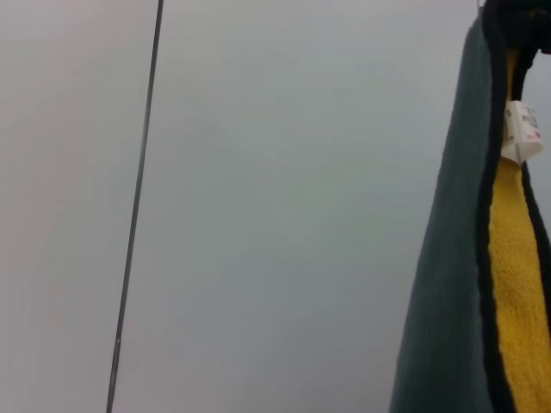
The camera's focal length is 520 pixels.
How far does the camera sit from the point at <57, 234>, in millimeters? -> 475 mm
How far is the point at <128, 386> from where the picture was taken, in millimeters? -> 456 mm
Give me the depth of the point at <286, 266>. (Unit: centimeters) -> 49.9 cm
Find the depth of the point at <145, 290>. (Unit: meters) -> 0.476 m
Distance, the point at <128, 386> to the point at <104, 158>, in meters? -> 0.207 m
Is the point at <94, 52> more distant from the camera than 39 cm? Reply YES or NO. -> YES
